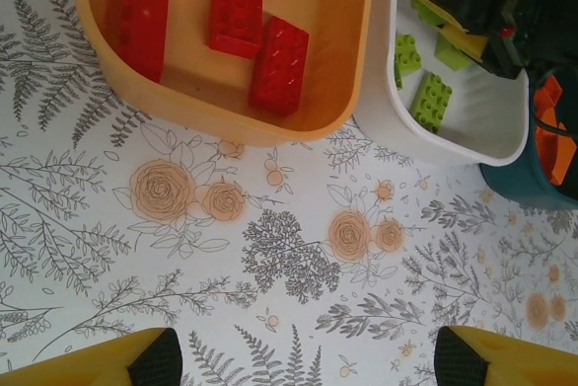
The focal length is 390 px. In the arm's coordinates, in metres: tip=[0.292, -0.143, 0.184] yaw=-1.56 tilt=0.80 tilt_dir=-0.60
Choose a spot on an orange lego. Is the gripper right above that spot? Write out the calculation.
Orange lego: at (548, 134)
Going straight down, the gripper lands at: (170, 302)
Offset right in the picture ≈ 0.381 m
Offset up in the picture ≈ 0.160 m
Picture right, in the arm's axes = (cos(yaw), sin(yaw)) = (cos(-1.56), sin(-1.56)) = (0.011, -1.000)
Picture up, in the arm's axes = (-sin(yaw), cos(yaw)) = (1.000, 0.011)
Move = offset right × picture right + offset up × picture up = 0.381 × (0.011, -1.000) + 0.160 × (1.000, 0.011) = (0.164, -0.379) m
Goal = tip + move = (0.292, -0.143) + (0.164, -0.379) = (0.456, -0.522) m
Distance to move = √(0.164² + (-0.379)²) = 0.413 m
Lined up (within 0.02 m)? 0.413 ≥ 0.02, so no
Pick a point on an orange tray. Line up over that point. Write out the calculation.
Orange tray: at (229, 125)
Going straight down, the gripper lands at: (170, 302)
Offset right in the picture ≈ 0.017 m
Offset up in the picture ≈ 0.099 m
Picture right, in the arm's axes = (cos(yaw), sin(yaw)) = (cos(-1.56), sin(-1.56)) = (0.011, -1.000)
Picture up, in the arm's axes = (-sin(yaw), cos(yaw)) = (1.000, 0.011)
Move = offset right × picture right + offset up × picture up = 0.017 × (0.011, -1.000) + 0.099 × (1.000, 0.011) = (0.099, -0.016) m
Goal = tip + move = (0.292, -0.143) + (0.099, -0.016) = (0.391, -0.159) m
Distance to move = √(0.099² + (-0.016)²) = 0.100 m
Already lined up (within 0.02 m)? 0.100 ≥ 0.02, so no
